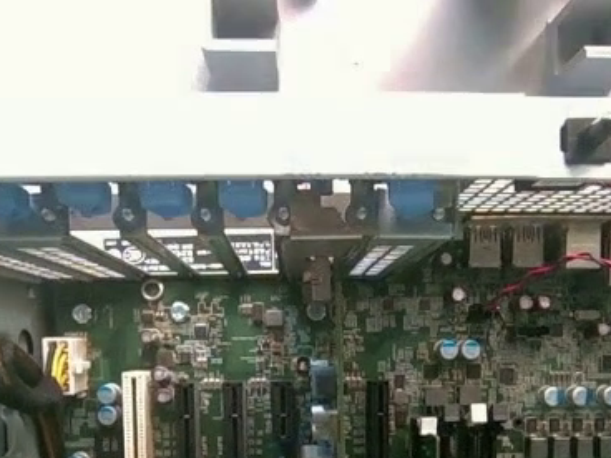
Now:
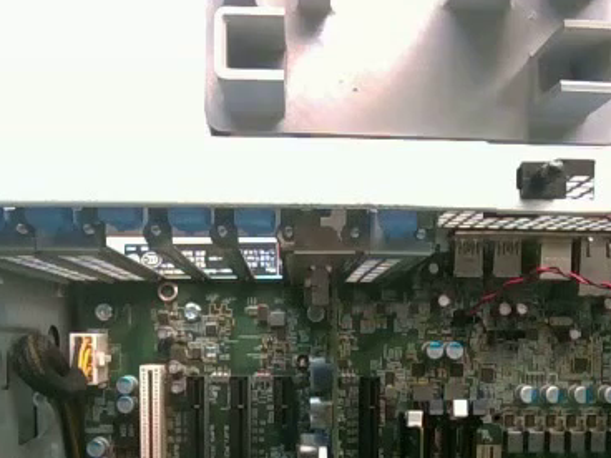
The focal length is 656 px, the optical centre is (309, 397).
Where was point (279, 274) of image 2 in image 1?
[275, 268]
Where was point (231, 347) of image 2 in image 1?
[224, 350]
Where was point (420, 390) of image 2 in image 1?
[434, 394]
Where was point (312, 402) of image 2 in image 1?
[315, 410]
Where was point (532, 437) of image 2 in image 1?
[557, 443]
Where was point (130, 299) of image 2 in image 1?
[110, 299]
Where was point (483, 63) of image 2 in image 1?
[495, 32]
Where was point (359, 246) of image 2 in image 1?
[366, 229]
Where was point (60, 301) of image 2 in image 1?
[33, 302]
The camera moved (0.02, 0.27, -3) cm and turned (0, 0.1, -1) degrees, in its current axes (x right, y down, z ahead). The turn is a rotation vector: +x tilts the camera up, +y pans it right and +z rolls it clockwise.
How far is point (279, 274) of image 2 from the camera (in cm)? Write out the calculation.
In image 1: (275, 268)
Lens distortion: small
Corrected for the turn = (275, 268) rotated by (0, -0.1, 1) degrees = (276, 267)
Parallax in y = 267 - 274 = -7 px, too small to triangulate
Estimated depth ≈ 29.4 cm
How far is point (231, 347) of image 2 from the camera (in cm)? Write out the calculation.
In image 1: (224, 350)
Lens distortion: small
Corrected for the turn = (224, 350) rotated by (0, -0.1, 1) degrees = (224, 349)
Parallax in x = 224 - 231 = -7 px, too small to triangulate
Estimated depth ≈ 31.2 cm
